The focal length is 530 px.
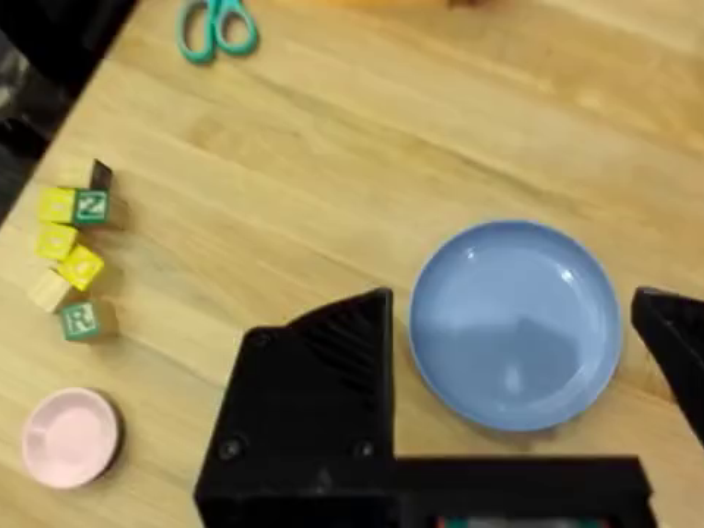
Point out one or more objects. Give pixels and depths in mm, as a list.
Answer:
- plate (517,326): 450 mm

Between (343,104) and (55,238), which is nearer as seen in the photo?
(55,238)

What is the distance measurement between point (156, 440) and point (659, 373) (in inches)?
16.84

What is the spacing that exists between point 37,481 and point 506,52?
22.49 inches

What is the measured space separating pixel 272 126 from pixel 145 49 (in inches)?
6.19

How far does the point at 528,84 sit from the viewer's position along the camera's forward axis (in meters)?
0.503

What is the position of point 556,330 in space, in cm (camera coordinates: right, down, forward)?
(17.6, 5.7, 44.5)

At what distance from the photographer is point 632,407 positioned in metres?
0.426

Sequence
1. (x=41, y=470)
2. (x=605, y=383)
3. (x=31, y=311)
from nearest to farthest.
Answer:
1. (x=605, y=383)
2. (x=41, y=470)
3. (x=31, y=311)

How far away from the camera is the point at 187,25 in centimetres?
55.2

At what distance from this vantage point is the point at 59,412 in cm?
46.6

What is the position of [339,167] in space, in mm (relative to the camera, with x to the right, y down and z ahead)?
(-11, -89, 501)

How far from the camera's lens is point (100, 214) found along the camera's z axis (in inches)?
19.10

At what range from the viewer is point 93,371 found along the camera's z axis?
48.2 cm

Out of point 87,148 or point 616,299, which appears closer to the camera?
point 616,299

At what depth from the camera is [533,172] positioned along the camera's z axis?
481 mm

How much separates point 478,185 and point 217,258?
0.246 m

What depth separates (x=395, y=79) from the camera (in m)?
0.518
